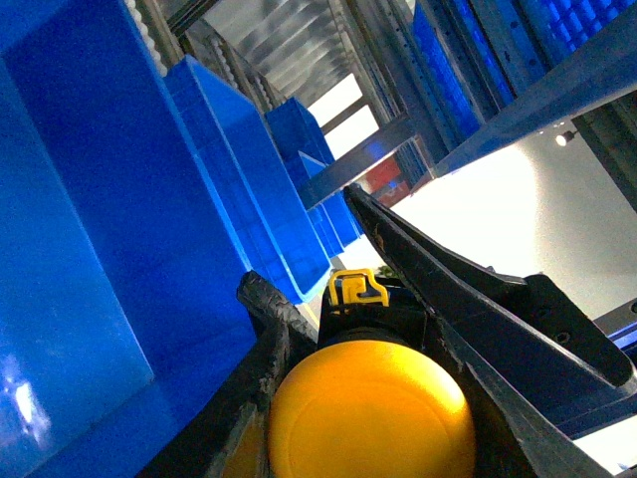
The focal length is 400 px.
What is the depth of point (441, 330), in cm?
8.5
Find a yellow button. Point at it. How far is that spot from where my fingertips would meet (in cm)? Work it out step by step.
Where the fingertips would meet: at (353, 328), depth ≈ 10.2 cm
Yellow button: at (368, 408), depth ≈ 6.8 cm
Forward = object depth − fingertip depth = 6.8 − 10.2 = -3.4 cm
Right of the fingertips ≈ 0.0 cm
Down from the fingertips ≈ 0.7 cm
Straight-line distance = √(forward² + right² + down²) = √((-3.4)² + 0.0² + 0.7²) = 3.5 cm
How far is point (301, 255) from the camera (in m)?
0.895
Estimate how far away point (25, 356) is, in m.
0.338
